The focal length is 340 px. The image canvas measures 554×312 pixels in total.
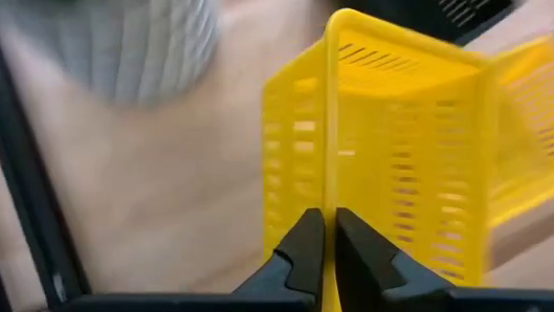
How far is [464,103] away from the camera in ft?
0.515

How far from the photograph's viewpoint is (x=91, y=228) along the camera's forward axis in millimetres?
275

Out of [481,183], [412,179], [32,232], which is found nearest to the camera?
[481,183]

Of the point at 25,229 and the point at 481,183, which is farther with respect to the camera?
the point at 25,229

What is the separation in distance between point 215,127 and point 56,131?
130mm

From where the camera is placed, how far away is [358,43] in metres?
0.129

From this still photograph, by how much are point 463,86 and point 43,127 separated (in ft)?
1.025

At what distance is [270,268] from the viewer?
0.215ft

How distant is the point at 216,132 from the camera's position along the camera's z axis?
29.7cm

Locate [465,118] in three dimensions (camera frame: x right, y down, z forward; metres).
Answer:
(0.090, -0.018, 0.156)

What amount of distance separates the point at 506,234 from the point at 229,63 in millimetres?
290

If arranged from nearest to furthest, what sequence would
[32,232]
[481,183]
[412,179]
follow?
[481,183], [412,179], [32,232]

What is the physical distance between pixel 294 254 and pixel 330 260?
0.075 ft

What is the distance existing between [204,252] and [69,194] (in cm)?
11.8

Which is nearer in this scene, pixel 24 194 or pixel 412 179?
pixel 412 179

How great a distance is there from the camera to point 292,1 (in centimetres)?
32.8

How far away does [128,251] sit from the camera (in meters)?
0.272

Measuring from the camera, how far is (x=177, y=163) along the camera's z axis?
0.289m

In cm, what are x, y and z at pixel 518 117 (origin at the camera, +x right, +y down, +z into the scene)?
(22.6, -3.6, 30.1)

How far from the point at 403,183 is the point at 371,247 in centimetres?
11.1

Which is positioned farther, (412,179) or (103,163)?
(103,163)

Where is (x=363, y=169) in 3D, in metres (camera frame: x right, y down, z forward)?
(0.046, 0.007, 0.178)

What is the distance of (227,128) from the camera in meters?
0.298
